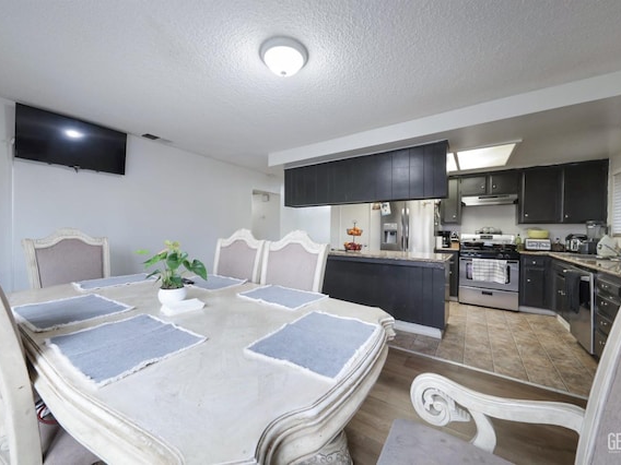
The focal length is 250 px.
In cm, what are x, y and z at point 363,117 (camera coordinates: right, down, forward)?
(53, -117, 257)

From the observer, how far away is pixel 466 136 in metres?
2.63

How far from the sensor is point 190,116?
249cm

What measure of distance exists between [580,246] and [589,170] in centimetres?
109

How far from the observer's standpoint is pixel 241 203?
14.9 feet

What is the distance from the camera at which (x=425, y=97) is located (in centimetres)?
219

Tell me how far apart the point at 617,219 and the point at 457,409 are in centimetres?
456

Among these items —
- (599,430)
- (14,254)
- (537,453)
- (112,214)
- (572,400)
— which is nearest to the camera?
(599,430)

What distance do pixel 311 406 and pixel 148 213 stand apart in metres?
3.47

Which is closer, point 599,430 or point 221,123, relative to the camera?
point 599,430

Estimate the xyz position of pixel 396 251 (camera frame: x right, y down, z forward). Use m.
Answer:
(1.26, 0.28, 3.78)

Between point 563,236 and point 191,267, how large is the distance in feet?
18.2

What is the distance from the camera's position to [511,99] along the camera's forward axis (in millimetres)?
2169

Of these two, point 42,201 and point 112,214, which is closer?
point 42,201

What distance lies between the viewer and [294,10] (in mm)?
1315

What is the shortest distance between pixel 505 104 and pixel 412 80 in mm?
917

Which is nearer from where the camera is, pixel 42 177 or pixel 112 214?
pixel 42 177

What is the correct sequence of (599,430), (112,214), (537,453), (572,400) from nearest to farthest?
(599,430)
(537,453)
(572,400)
(112,214)

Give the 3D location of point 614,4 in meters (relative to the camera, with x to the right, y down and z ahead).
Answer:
(1.52, -1.14, 1.32)

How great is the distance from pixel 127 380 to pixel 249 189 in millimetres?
4356

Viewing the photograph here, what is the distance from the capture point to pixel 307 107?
92.3 inches

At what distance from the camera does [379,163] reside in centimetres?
315

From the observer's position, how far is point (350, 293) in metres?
3.28
